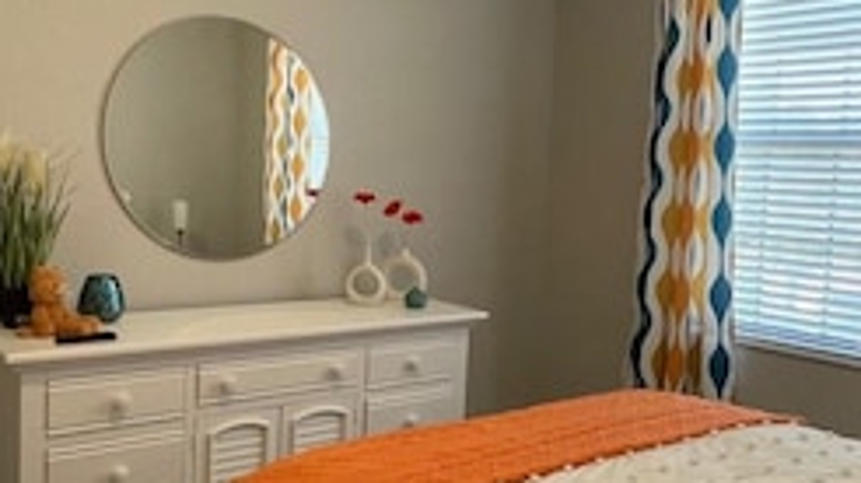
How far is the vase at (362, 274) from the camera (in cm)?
333.3
